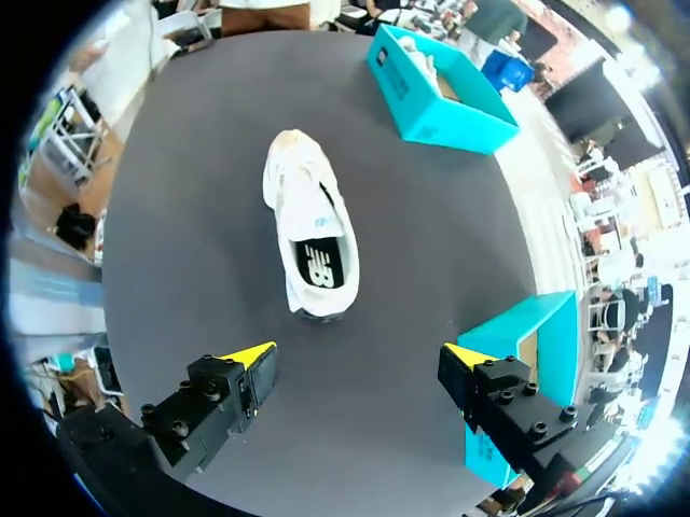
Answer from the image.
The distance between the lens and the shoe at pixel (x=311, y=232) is 0.240 m.
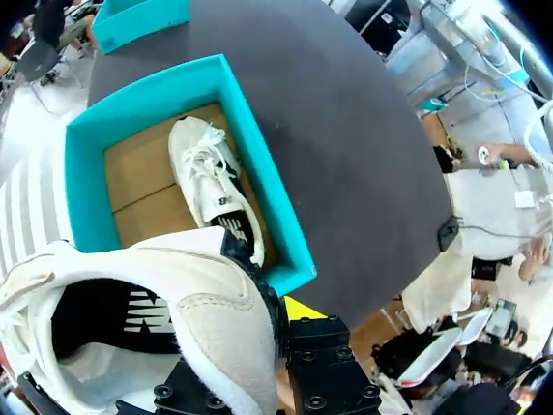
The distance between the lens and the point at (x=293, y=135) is 0.420 m.
